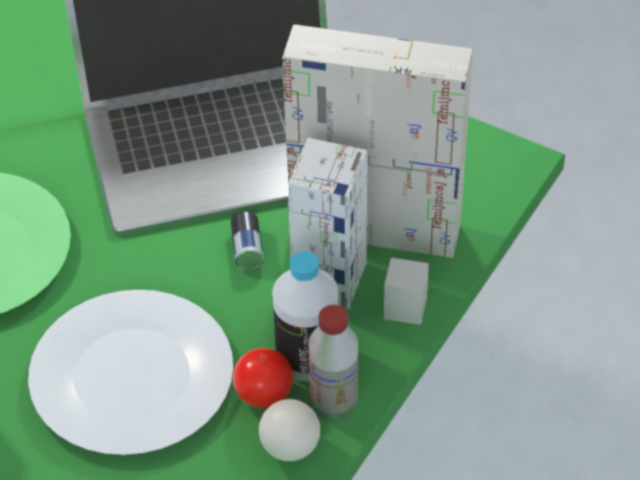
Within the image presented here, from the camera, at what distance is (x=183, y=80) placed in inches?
85.84

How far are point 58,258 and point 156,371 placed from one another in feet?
0.65

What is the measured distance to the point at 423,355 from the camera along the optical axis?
192.6cm

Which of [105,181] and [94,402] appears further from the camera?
[105,181]

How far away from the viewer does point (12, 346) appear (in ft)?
6.37

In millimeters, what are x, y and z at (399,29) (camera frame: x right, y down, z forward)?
(162, -428, 3524)

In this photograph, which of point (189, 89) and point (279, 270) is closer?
point (279, 270)

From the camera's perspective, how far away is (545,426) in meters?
2.88

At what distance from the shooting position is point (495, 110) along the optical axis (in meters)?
3.37

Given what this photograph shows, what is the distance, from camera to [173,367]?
1915 mm

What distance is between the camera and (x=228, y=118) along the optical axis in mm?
2155

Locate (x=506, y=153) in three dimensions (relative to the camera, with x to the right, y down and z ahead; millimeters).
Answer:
(229, -106, 2127)

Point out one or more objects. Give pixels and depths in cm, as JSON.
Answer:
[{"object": "bottle", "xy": [300, 309], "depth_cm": 181.8}, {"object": "battery", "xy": [247, 240], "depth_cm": 199.7}]

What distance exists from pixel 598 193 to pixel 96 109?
1.32 m

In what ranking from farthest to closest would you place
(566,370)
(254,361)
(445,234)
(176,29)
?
(566,370)
(176,29)
(445,234)
(254,361)

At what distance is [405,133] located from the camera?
6.166ft

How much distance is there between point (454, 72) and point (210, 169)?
1.334 feet

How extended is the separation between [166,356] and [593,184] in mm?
1497
